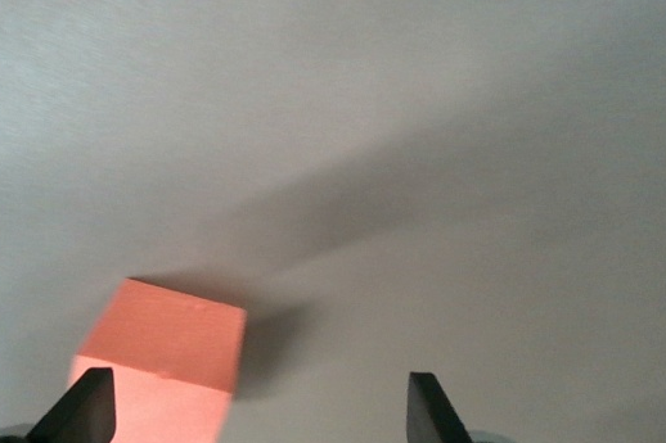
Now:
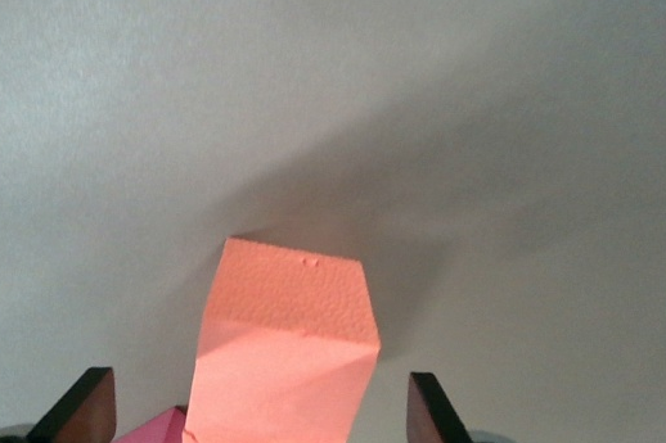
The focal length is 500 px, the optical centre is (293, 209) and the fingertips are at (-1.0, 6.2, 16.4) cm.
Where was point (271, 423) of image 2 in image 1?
out of view
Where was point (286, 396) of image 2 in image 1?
[148, 429]
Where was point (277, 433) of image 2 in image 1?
out of view
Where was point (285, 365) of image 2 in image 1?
[148, 402]
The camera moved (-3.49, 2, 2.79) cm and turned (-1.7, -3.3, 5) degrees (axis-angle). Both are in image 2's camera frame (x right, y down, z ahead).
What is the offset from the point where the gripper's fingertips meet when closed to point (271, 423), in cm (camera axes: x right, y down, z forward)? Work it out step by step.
Match in image 1: out of view, so can't triangulate
Depth by eye: about 17.7 cm
Right of the camera = (x - centre x) * depth / focal length = (271 - 293) * 17.7 / 500 = -0.8 cm
Down from the camera = (y - centre y) * depth / focal length = (423 - 209) * 17.7 / 500 = 7.6 cm
Offset = (right, down, depth) - fingertips = (-0.8, 7.6, 17.7) - (-1.0, 6.2, 16.4) = (0.2, 1.4, 1.3) cm
Would closing now pinch that exact spot? maybe
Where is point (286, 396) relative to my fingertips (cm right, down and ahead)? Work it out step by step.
Match in image 1: (148, 429)
Lens distortion: small
Corrected for the turn = (148, 429) rotated by (1.7, 3.3, -5) degrees = (199, 419)
Parallax in x = 199 - 286 = -87 px
Pixels from centre = 199 - 293 = -94 px
Depth = (focal length * move right - pixels from centre * move ahead) / parallax = (500 * (-3.49) - (-94) * 2.79) / (-87) = (-1745 - (-262.26)) / (-87) = -1482.74 / (-87) = 17.0 cm
Right of the camera = (x - centre x) * depth / focal length = (286 - 293) * 17.0 / 500 = -0.2 cm
Down from the camera = (y - centre y) * depth / focal length = (396 - 209) * 17.0 / 500 = 6.4 cm
Offset = (right, down, depth) - fingertips = (-0.2, 6.4, 17.0) - (-1.0, 6.2, 16.4) = (0.8, 0.2, 0.6) cm
Would closing now pinch that exact spot? maybe
